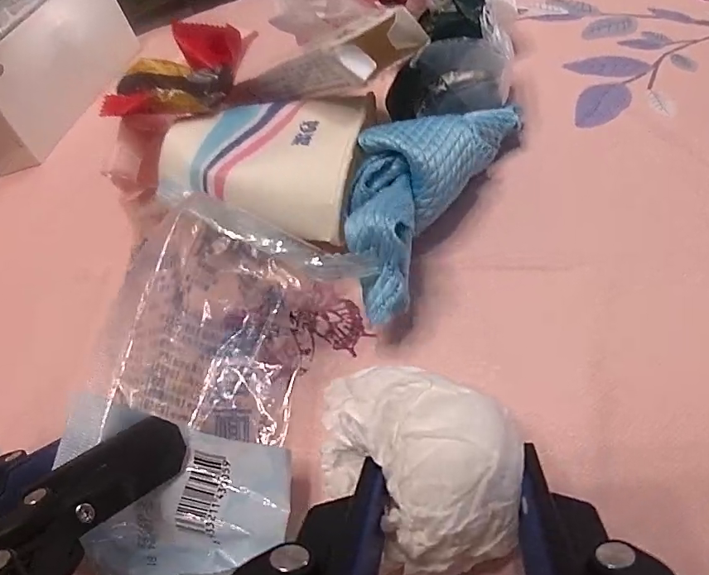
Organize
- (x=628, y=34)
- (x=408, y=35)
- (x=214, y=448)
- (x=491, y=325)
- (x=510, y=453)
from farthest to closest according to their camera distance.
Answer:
(x=628, y=34), (x=408, y=35), (x=491, y=325), (x=214, y=448), (x=510, y=453)

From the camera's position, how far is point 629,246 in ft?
0.536

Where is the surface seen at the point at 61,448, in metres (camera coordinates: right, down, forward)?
(-0.091, 0.045, 0.131)

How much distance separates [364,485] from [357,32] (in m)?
0.160

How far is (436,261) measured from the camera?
18.6 cm

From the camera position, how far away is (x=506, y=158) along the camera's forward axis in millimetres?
208

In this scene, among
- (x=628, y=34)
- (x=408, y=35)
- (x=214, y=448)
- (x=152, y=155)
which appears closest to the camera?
(x=214, y=448)

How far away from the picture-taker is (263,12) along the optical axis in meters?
0.422

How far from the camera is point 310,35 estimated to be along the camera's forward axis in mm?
255

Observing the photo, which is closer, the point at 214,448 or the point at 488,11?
the point at 214,448

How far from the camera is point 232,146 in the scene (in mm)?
200

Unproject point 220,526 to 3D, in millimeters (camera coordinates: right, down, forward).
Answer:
(-41, 66, 132)

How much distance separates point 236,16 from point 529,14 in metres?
0.288

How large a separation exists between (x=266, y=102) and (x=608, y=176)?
0.151m

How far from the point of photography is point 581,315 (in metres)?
0.154

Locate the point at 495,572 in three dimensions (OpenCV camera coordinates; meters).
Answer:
(0.035, 0.076, 0.117)

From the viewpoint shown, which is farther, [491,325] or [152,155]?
[152,155]

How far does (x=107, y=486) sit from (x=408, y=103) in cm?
17.9

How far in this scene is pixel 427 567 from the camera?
9.8 cm

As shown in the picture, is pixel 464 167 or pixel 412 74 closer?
pixel 464 167

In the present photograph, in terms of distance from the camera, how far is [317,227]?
18.5 centimetres

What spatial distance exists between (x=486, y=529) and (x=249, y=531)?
0.233ft

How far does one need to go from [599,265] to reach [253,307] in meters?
0.118
